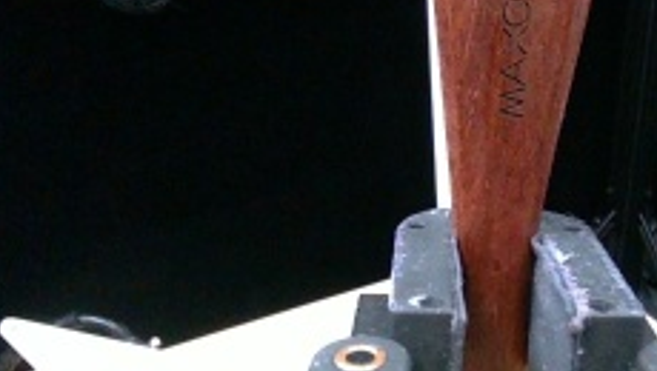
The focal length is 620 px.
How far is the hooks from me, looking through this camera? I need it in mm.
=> Can't see any hooks
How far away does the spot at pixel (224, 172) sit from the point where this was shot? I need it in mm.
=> Approx. 1103 mm
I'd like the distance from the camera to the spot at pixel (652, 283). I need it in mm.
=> Approx. 1331 mm
